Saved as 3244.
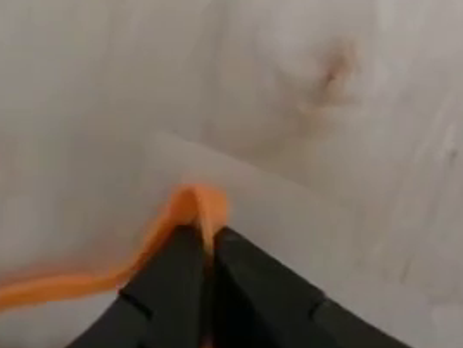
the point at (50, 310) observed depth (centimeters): 10
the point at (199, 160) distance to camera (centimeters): 10
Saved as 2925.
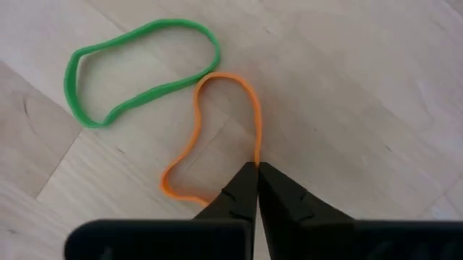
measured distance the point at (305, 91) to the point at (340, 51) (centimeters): 2
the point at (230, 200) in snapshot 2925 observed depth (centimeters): 7
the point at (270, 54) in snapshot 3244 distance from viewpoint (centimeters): 10
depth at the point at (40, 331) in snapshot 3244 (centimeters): 10
